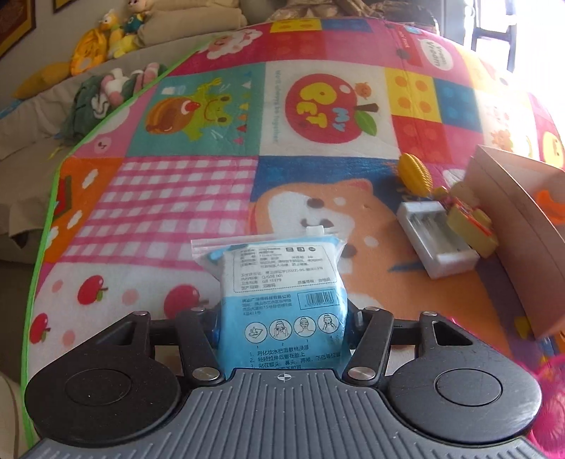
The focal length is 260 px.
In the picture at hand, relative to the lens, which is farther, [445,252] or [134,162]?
[134,162]

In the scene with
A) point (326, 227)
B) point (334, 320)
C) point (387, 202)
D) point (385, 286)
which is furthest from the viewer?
point (387, 202)

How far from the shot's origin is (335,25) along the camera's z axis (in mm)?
398

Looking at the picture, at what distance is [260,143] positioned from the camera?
349 mm

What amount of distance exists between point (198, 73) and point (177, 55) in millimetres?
673

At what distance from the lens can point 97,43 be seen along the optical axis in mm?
842

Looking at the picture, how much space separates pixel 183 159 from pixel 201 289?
0.22m

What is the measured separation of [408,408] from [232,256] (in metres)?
0.10

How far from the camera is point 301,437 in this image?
4.0cm

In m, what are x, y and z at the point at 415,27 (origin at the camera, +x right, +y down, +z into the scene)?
(0.345, -0.540, 0.466)

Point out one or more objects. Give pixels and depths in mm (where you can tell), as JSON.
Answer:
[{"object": "clear zip bag", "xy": [279, 286]}, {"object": "white battery holder", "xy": [436, 238], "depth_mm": 200}, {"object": "small yellow-red toy", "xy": [470, 221], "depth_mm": 184}, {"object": "box wall", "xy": [523, 230]}, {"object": "colourful play mat", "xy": [177, 198], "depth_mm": 271}, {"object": "yellow corn toy", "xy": [415, 173], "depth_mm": 254}]

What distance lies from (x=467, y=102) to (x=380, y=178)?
30.9 cm

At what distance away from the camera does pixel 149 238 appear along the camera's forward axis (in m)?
0.22

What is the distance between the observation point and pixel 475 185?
230 mm

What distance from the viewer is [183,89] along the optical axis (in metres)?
0.39

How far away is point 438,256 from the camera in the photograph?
177 mm

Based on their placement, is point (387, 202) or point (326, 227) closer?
point (326, 227)

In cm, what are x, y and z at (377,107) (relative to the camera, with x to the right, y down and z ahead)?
(15.0, -20.0, 36.9)
